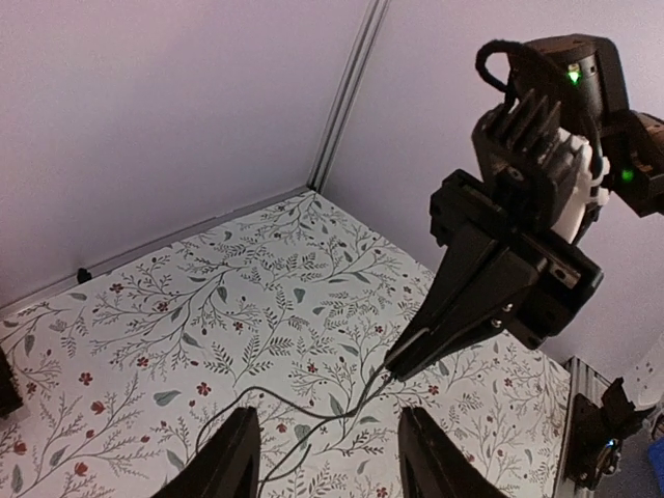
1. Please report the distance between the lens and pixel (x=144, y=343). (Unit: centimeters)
Approximately 38.4 cm.
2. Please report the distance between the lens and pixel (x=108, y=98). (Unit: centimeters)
Approximately 34.1 cm.
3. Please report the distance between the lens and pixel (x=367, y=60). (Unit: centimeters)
Approximately 68.6 cm.
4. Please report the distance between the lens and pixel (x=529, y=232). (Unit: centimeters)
Approximately 15.6 cm.
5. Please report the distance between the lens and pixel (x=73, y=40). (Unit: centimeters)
Approximately 26.2 cm.
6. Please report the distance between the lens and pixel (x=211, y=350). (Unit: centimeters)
Approximately 41.4 cm.
